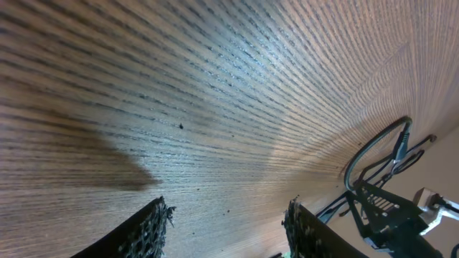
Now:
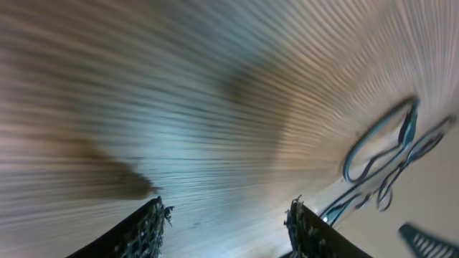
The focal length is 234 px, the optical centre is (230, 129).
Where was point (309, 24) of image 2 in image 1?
[352, 57]
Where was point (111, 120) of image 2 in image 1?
[216, 117]
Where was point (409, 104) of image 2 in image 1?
[403, 123]
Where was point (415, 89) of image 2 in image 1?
[409, 109]
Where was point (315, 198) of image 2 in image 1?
[313, 201]
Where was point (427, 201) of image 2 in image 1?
hidden
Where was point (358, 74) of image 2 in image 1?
[372, 95]
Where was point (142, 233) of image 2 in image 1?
on the gripper
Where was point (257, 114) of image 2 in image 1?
[299, 121]
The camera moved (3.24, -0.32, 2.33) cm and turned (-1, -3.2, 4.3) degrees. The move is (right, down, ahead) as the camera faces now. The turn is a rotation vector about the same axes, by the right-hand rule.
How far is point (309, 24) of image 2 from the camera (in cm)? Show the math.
In image 1: (352, 57)
Lens distortion: small
Without the rotation = (352, 57) rotated by (1, 3.2, -4.3) degrees = (364, 40)
Disparity in x = 364 − 309 = 55 px
Pixels from centre = 364 − 230 = 134 px
Depth = (focal length × move right − pixels from centre × move ahead) ÷ disparity = (234 × 3.24 − 134 × 2.33) ÷ 55 = (758.16 − 312.22) ÷ 55 = 445.94 ÷ 55 = 8.1 cm
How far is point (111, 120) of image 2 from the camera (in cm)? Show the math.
In image 1: (216, 117)
Lens distortion: small
Without the rotation = (216, 117) rotated by (1, 3.2, -4.3) degrees = (228, 114)
Disparity in x = 228 − 111 = 117 px
Pixels from centre = 228 − 230 = -2 px
Depth = (focal length × move right − pixels from centre × move ahead) ÷ disparity = (234 × 3.24 − (-2) × 2.33) ÷ 117 = (758.16 − (-4.66)) ÷ 117 = 762.82 ÷ 117 = 6.5 cm
